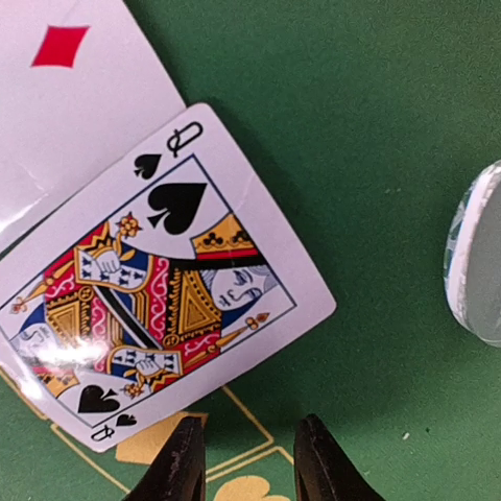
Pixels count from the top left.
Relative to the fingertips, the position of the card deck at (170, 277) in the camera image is higher.
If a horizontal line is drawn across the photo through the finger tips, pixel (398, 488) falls below it.
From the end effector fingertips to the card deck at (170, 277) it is 5.1 centimetres.
